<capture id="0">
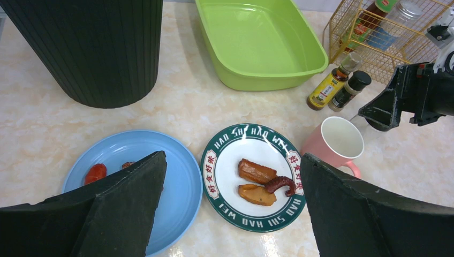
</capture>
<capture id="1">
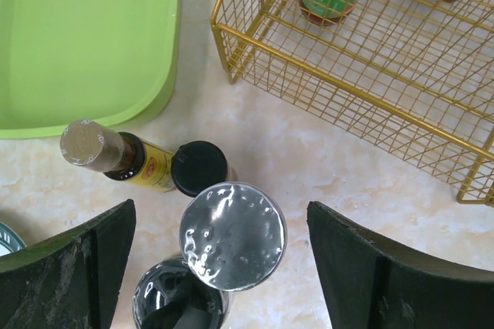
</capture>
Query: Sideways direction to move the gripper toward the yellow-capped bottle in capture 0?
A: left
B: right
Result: B
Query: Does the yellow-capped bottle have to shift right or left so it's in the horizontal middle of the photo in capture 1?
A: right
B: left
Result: A
